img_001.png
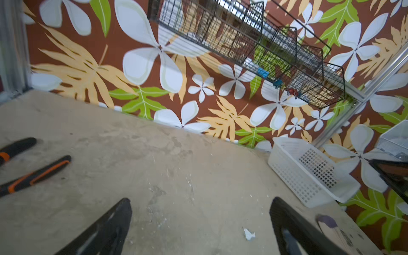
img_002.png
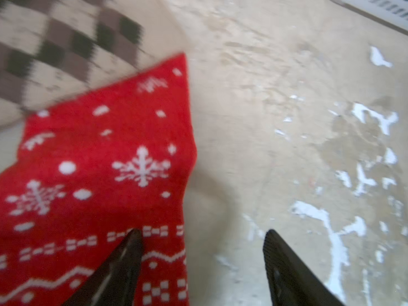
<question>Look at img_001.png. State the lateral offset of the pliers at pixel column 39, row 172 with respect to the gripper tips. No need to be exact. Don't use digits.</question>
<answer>Left: two hundred sixty-two millimetres.</answer>
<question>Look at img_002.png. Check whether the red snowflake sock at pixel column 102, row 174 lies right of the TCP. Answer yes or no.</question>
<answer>No.</answer>
